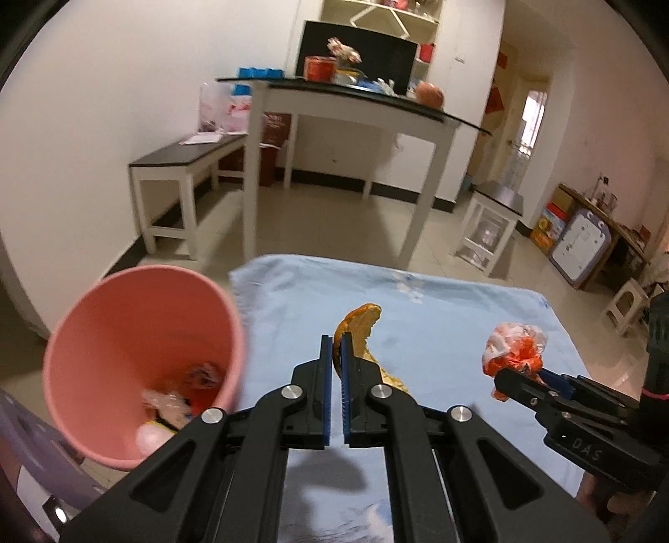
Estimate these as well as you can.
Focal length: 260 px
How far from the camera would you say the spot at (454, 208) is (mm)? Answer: approx. 2233 mm
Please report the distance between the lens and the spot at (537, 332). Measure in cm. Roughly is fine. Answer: approx. 15 cm
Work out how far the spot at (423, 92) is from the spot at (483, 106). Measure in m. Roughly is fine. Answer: approx. 1.61 m
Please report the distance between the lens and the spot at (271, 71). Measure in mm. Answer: approx. 1306 mm
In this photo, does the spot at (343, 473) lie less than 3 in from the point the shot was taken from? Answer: no
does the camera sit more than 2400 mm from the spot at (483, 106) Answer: no
